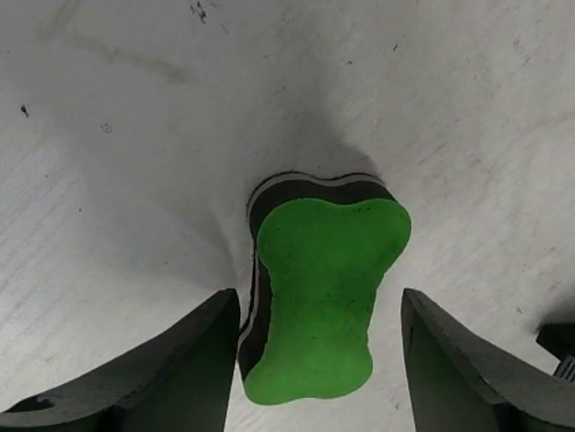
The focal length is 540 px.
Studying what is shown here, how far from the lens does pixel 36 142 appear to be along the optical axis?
0.12m

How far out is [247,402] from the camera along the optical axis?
0.18m

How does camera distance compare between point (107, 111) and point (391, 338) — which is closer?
point (107, 111)

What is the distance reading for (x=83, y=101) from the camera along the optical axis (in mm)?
119

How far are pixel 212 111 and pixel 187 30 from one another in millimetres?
19

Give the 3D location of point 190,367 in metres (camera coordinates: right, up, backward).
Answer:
(-0.017, -0.027, -0.096)

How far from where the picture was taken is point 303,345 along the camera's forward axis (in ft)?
0.49

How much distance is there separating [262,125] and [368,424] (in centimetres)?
13.4

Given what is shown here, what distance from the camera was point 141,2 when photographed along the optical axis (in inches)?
4.37

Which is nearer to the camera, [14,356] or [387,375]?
[14,356]

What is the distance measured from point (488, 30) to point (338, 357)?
0.316ft

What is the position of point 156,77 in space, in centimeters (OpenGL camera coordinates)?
(-2.8, 3.0, -11.9)

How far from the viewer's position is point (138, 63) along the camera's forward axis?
0.384 ft

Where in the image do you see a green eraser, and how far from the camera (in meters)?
(328, 245), 0.131 meters

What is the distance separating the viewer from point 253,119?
5.09 inches

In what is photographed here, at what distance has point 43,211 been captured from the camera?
0.13 meters

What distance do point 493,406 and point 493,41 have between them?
96 mm

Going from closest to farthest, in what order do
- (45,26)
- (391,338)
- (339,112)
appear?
(45,26) → (339,112) → (391,338)
